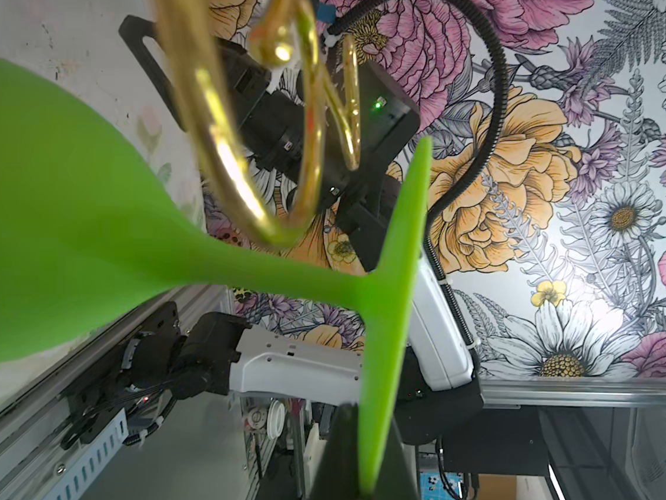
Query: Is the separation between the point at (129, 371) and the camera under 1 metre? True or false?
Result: True
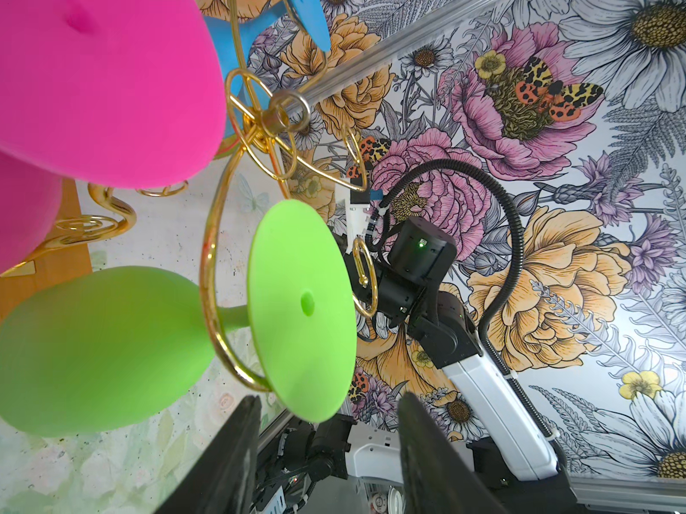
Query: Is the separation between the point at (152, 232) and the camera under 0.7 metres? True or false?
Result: True
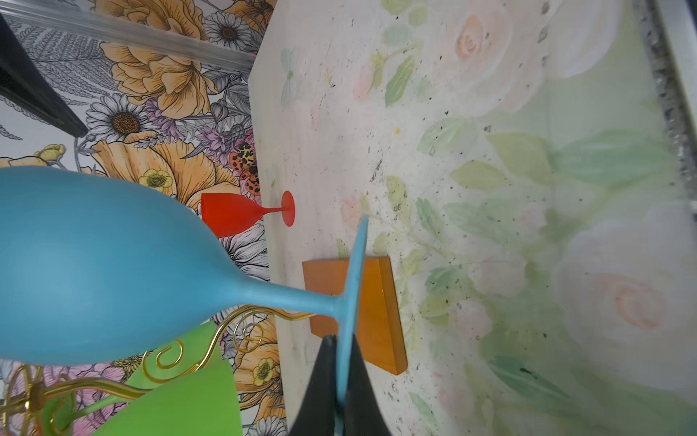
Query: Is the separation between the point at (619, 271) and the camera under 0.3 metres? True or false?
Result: True
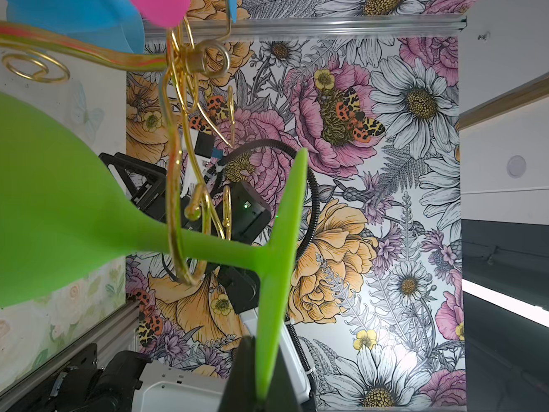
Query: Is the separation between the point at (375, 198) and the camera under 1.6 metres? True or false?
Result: True
